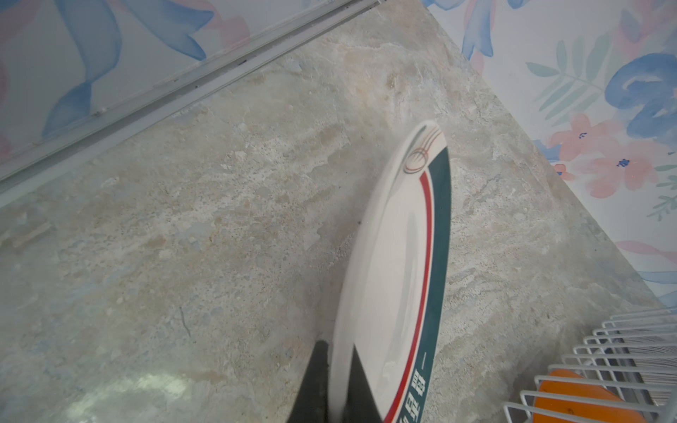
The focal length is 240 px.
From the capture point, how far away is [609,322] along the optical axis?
0.329 meters

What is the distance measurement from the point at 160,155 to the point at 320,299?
0.518 ft

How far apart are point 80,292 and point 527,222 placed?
0.455 metres

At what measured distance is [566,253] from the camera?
33.8 cm

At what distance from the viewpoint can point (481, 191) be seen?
30.2 centimetres

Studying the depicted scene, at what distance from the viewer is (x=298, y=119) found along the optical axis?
8.93 inches

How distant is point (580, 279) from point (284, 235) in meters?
0.421

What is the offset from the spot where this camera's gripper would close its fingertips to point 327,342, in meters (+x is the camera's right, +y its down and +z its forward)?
(-0.003, 0.039, 0.089)

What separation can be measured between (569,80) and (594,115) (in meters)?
0.061

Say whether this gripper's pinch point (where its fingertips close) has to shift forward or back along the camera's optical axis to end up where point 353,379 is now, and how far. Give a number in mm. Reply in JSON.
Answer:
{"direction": "back", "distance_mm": 23}

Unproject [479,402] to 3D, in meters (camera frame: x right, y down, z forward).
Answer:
(0.137, 0.160, 0.219)

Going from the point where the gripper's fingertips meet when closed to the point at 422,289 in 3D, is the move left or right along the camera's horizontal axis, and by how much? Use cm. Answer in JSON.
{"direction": "right", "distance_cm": 7.7}

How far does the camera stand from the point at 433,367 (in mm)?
210

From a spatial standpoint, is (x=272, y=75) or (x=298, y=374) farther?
(x=272, y=75)

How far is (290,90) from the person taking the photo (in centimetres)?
23.2

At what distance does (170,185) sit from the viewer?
17.3 centimetres

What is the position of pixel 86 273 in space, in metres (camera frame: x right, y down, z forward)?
(-0.150, 0.032, 0.144)

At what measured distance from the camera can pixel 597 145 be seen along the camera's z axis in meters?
0.358

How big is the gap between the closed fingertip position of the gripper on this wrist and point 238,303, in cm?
10.0

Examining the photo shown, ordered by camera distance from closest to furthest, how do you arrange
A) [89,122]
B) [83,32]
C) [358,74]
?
[83,32], [89,122], [358,74]

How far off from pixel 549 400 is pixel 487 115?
0.329m

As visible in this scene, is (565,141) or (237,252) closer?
(237,252)

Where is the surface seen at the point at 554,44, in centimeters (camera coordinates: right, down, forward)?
(30.1, -22.0, 32.1)

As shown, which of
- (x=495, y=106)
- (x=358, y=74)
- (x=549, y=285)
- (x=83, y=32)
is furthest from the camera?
(x=495, y=106)

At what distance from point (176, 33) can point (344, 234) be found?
0.225 m

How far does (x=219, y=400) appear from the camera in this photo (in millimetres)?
151

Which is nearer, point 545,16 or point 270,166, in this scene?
point 270,166
